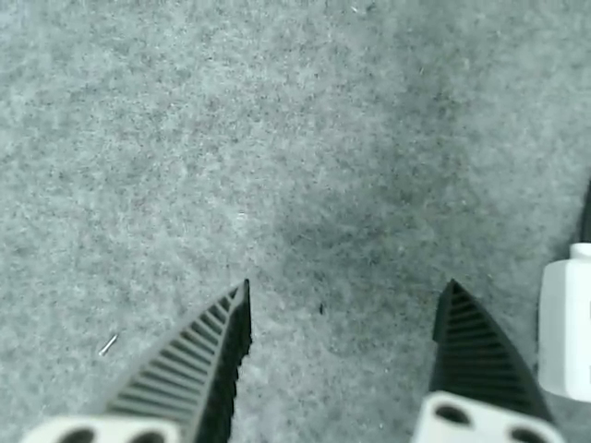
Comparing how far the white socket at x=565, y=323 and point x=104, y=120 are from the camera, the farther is point x=104, y=120.
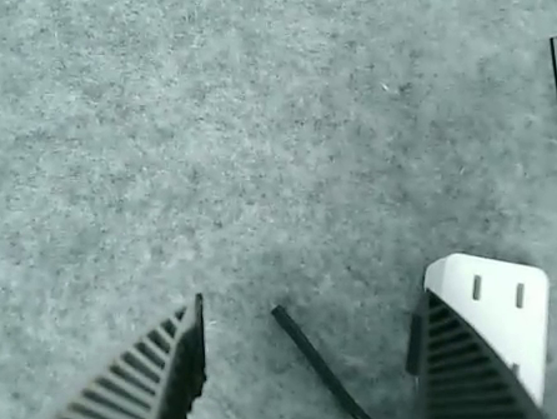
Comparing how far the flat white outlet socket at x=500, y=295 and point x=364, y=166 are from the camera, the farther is point x=364, y=166.
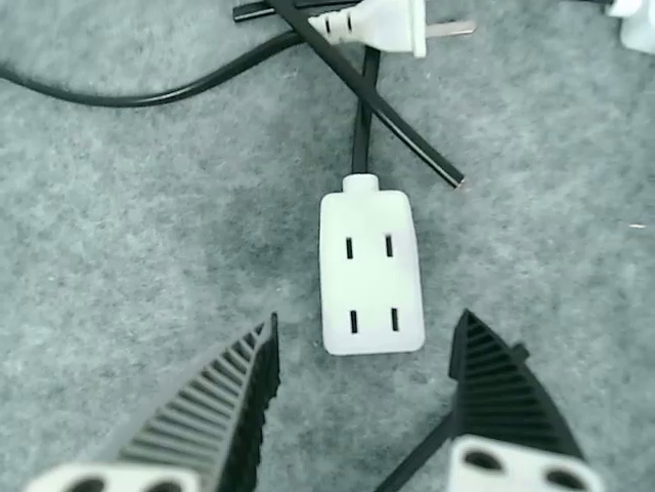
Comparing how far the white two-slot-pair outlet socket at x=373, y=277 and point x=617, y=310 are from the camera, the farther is point x=617, y=310.
